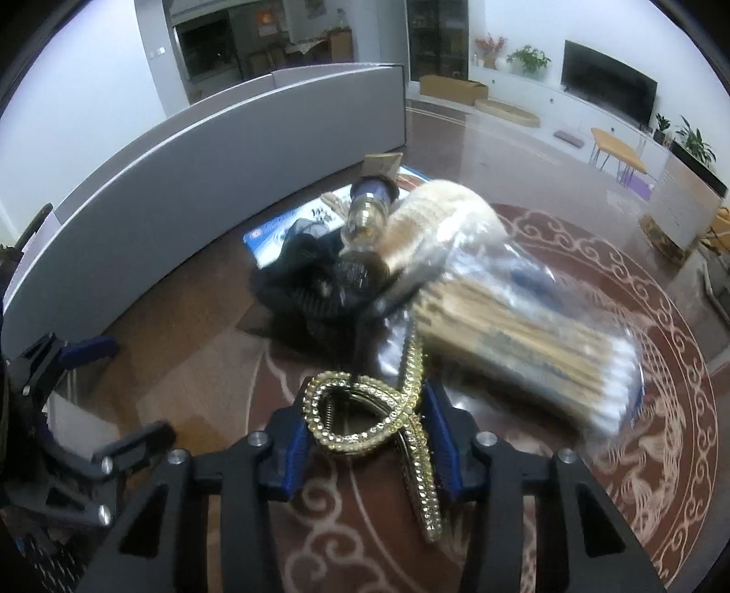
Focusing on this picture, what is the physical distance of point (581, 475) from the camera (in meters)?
0.053

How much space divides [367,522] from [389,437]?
0.143 ft

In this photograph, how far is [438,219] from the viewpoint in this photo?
0.141 m

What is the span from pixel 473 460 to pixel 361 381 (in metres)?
0.054

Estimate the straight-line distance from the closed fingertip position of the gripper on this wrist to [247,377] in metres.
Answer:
0.068

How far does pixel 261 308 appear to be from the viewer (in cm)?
16.4

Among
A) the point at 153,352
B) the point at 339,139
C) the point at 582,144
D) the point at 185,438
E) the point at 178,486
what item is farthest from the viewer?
the point at 582,144

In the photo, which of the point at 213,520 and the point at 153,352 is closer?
the point at 213,520

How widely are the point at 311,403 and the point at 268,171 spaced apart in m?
0.196

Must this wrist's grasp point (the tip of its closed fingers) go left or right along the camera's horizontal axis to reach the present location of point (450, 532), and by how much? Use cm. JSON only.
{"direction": "right", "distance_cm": 3.3}

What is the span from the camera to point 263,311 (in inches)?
6.40

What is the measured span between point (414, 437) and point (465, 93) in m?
2.915

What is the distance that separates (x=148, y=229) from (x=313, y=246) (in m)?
0.148

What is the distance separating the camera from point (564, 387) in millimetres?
91

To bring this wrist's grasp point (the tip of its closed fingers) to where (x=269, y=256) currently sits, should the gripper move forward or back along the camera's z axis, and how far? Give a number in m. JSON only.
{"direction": "forward", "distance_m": 0.025}

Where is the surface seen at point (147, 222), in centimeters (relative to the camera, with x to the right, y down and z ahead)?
(-16.8, -6.8, 15.5)

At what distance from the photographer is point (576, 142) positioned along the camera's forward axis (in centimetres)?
157.9

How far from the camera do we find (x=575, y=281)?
16.1 cm

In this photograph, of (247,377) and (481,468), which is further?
(247,377)

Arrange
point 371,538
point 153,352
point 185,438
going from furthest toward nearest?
point 153,352 > point 185,438 > point 371,538

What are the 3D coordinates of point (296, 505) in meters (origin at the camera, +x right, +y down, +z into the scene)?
(-0.032, 0.086, 0.100)

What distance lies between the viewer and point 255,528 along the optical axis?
0.145 feet

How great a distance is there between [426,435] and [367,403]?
2.7cm

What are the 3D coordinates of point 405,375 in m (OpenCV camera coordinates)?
(0.015, 0.026, 0.110)

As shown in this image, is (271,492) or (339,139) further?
(339,139)

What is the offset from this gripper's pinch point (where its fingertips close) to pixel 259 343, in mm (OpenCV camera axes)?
(-63, -19, 21)

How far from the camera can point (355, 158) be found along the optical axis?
0.833 feet
